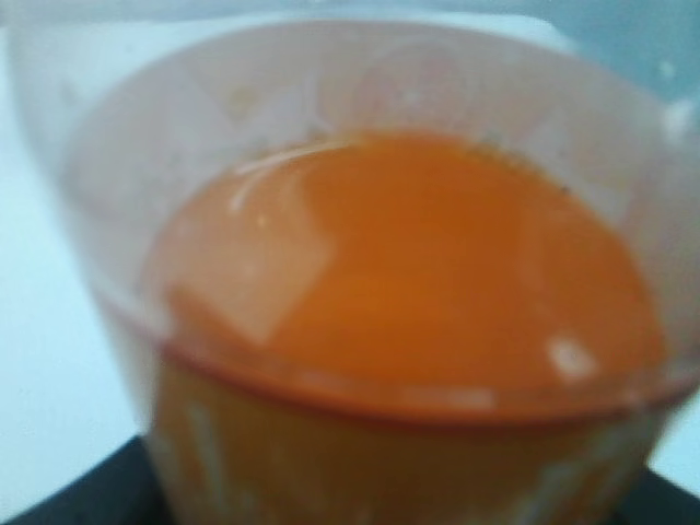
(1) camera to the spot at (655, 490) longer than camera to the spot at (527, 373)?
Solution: nope
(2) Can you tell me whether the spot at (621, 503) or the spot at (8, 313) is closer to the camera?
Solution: Pretty sure it's the spot at (621, 503).
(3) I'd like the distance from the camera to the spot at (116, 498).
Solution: 7.2 cm or so.
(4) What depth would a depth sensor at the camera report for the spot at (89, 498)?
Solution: About 7.2 cm from the camera.
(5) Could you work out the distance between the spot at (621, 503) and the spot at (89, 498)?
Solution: 7.0 cm or so.
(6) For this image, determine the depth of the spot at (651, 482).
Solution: 7.5 cm from the camera.
